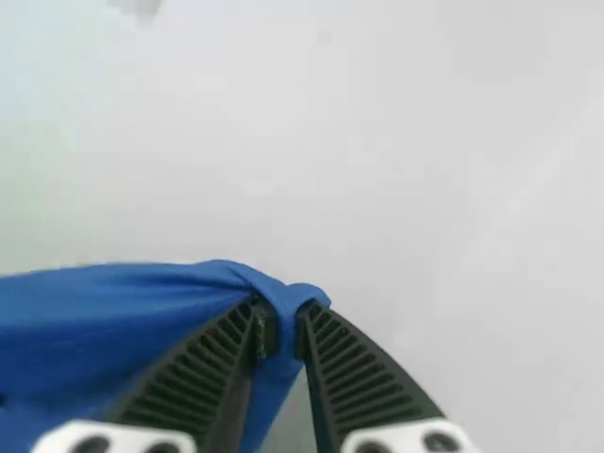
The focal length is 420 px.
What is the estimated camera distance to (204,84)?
1.253 feet

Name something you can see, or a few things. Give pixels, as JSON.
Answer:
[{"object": "pale wall", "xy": [377, 142]}]

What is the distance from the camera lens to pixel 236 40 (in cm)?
37.5

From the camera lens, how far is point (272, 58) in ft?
1.233

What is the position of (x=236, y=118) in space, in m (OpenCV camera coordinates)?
(-0.066, -0.097, 0.378)

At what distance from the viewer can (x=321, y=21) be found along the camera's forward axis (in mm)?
368

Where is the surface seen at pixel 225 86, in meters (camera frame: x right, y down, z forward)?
(-0.076, -0.126, 0.380)

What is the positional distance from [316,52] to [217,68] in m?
0.090

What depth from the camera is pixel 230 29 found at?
372mm

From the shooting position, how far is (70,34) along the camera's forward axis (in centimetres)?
38.1

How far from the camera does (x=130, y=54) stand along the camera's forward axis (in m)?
0.379

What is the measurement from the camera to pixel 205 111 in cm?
38.1

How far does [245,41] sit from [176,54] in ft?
0.204
